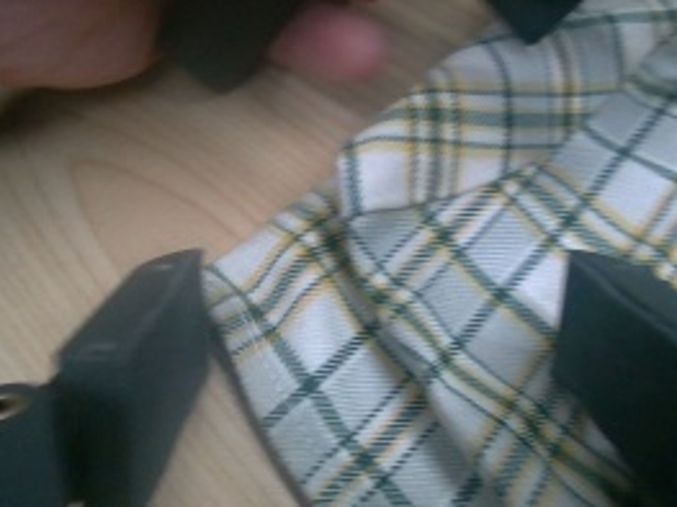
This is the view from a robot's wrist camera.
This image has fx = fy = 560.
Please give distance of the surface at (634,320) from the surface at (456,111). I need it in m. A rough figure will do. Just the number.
0.06

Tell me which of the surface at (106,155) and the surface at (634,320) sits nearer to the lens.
surface at (634,320)

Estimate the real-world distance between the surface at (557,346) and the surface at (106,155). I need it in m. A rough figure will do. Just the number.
0.10

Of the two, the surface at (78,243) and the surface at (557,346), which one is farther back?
surface at (78,243)

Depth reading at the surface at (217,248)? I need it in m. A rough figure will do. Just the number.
0.12

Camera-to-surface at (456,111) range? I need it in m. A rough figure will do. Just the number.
0.11

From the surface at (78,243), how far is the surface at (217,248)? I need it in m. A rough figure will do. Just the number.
0.03

